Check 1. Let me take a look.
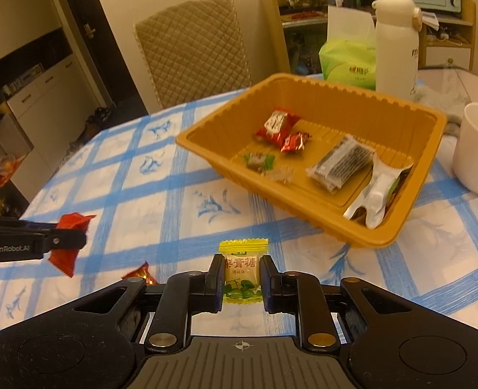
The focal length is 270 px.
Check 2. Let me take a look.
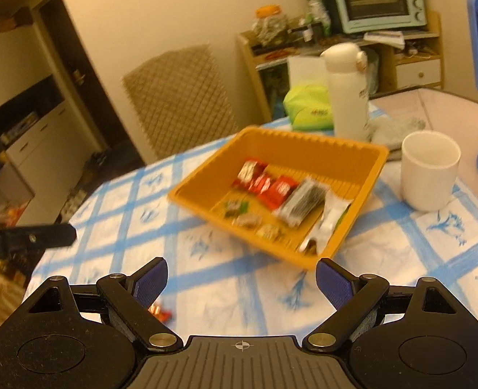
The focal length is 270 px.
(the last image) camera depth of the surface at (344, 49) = 13.8 in
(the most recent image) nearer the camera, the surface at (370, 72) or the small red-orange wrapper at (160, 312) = the small red-orange wrapper at (160, 312)
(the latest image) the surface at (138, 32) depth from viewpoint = 43.3 in
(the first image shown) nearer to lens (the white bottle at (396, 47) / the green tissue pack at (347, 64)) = the white bottle
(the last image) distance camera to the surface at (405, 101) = 21.1 in
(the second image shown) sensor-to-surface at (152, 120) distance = 46.1 in
